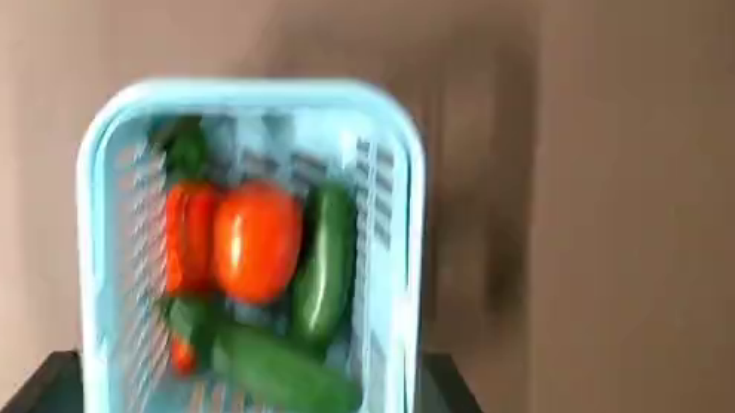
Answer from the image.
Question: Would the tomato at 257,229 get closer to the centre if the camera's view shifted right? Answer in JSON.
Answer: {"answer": "no"}

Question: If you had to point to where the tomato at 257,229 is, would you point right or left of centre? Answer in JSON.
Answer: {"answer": "left"}

